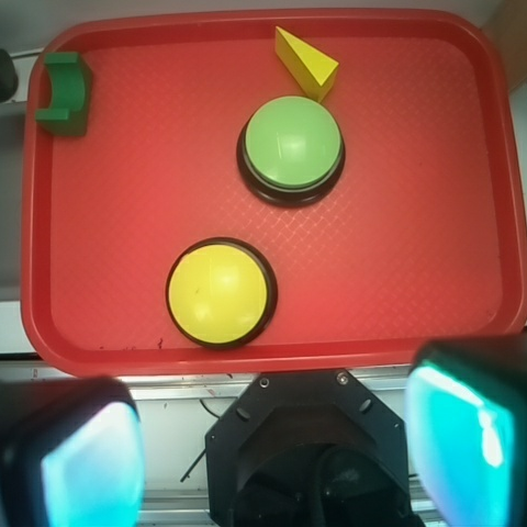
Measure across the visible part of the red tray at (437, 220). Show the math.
Actual size ≈ 41.5 cm
Edge pixels: (23, 203), (518, 178)
Size in pixels = sqrt((518 - 23)^2 + (203 - 178)^2) = 496 px
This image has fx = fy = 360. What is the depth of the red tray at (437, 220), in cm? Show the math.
Distance from the camera = focal length * actual size / size in pixels = 360 * 41.5 / 496 = 30.1 cm
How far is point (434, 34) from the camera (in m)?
0.308
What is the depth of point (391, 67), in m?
0.314
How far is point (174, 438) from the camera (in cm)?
30.5
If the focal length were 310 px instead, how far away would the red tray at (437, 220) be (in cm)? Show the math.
Distance from the camera = focal length * actual size / size in pixels = 310 * 41.5 / 496 = 25.9 cm
